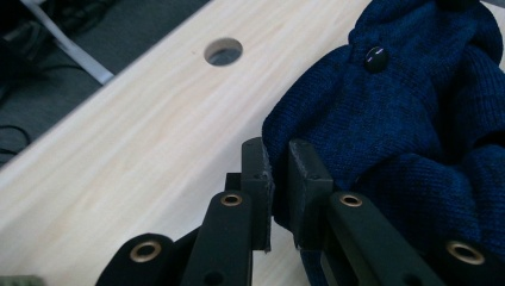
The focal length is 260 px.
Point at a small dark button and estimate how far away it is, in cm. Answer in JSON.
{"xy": [376, 57], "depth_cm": 11.8}
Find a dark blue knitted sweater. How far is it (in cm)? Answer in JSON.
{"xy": [405, 137], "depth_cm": 10.2}
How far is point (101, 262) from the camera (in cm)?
22.8
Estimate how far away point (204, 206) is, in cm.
24.0
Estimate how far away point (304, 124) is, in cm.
10.1
